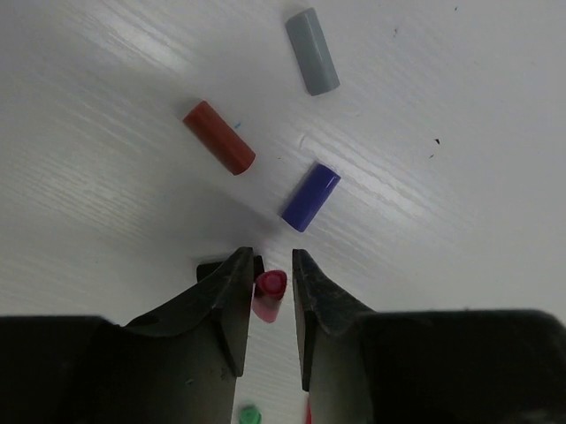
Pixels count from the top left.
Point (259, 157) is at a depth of 15 centimeters.
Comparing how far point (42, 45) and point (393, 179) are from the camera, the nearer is point (42, 45).
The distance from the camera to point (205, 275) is 15 centimeters.
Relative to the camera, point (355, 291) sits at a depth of 18 centimeters.
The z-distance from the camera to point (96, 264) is 15 centimeters.
